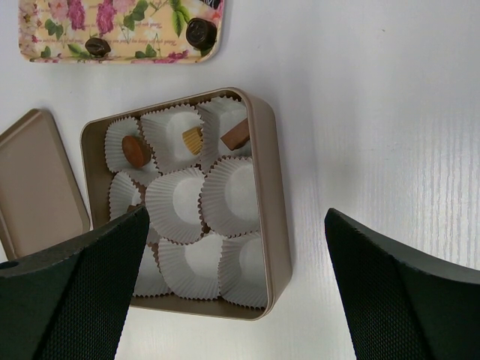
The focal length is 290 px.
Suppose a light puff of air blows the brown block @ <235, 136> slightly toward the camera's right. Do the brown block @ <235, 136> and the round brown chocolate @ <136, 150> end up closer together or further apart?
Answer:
Further apart
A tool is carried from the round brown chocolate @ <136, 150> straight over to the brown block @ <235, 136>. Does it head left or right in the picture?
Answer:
Right
